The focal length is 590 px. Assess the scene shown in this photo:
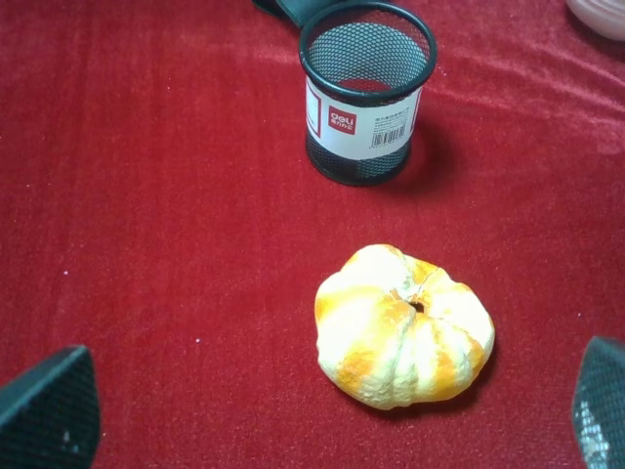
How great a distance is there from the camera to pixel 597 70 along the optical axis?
51.5 centimetres

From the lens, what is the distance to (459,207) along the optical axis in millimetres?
441

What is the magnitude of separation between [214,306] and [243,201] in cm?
8.6

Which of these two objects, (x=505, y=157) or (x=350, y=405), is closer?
(x=350, y=405)

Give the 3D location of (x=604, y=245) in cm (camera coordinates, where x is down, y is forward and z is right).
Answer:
(1.0, 42.5, 20.8)

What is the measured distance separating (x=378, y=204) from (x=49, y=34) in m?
0.34

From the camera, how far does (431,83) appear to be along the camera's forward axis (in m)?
0.51

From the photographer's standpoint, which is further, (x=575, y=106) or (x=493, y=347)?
(x=575, y=106)

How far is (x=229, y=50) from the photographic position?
1.727 feet

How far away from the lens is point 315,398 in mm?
367

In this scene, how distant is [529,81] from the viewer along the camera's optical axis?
50.9 centimetres

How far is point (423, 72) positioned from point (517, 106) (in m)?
0.15

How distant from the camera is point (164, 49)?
1.729 feet

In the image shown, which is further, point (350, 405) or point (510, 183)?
point (510, 183)

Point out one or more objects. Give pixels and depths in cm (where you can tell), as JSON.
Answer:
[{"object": "mesh cup", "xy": [364, 92]}, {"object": "bread roll", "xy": [403, 326], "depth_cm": 34.0}]

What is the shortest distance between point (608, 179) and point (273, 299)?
27.1 centimetres

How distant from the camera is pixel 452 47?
531mm

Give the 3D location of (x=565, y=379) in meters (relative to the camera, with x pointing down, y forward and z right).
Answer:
(0.092, 0.374, 0.159)
